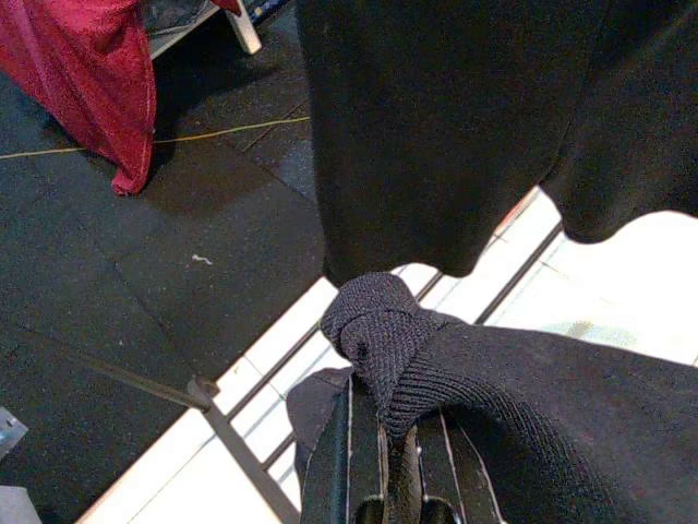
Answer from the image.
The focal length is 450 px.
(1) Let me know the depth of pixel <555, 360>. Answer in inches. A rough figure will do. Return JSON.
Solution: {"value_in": 4}
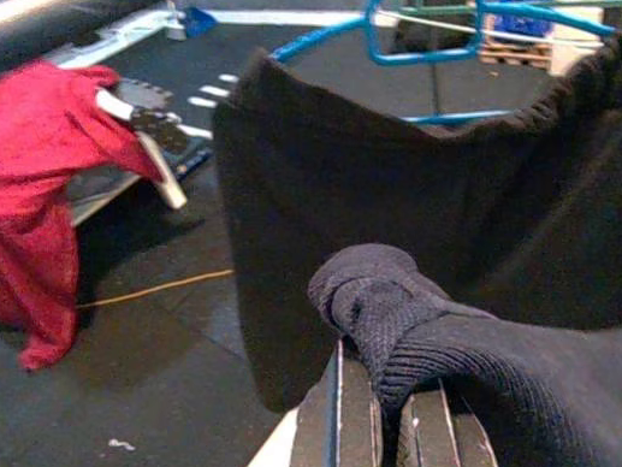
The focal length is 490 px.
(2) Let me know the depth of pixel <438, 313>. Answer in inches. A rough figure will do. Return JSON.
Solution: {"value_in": 3}
